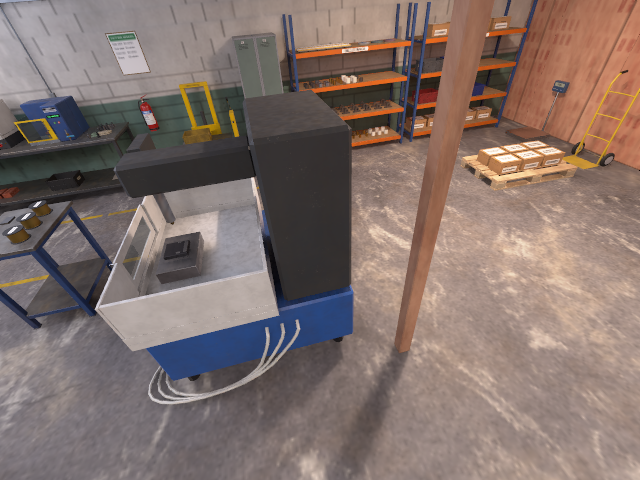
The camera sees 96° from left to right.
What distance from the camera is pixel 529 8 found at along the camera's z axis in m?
5.01

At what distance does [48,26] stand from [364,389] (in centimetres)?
565.2

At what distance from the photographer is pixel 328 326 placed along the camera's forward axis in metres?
2.05

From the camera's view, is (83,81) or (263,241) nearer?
(263,241)

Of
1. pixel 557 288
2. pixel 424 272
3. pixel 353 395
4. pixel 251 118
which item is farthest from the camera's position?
pixel 557 288

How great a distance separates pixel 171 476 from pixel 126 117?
4.87m

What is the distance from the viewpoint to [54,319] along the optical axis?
269.2 cm

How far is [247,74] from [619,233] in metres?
4.96

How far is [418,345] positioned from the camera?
2.25 m

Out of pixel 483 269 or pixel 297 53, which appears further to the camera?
pixel 297 53

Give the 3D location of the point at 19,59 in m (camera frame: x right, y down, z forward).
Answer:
(-4.004, -2.405, 3.860)

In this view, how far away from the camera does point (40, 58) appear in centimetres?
390.4

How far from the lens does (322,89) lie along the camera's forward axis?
4.43 meters

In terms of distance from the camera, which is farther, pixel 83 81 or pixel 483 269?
pixel 83 81

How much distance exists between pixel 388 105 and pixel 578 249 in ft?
11.43

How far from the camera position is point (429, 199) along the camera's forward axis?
1345mm

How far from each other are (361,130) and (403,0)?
1996 millimetres

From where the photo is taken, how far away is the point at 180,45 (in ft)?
13.70

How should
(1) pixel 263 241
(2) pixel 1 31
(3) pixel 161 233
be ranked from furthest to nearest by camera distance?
(2) pixel 1 31
(3) pixel 161 233
(1) pixel 263 241

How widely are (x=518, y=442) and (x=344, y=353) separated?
1.17 m

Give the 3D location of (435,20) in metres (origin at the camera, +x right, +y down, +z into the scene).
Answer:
(1.904, -3.618, 4.775)

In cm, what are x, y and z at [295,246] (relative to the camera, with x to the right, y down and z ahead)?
(-13.4, 3.5, 158.2)

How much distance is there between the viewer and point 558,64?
475.7 centimetres
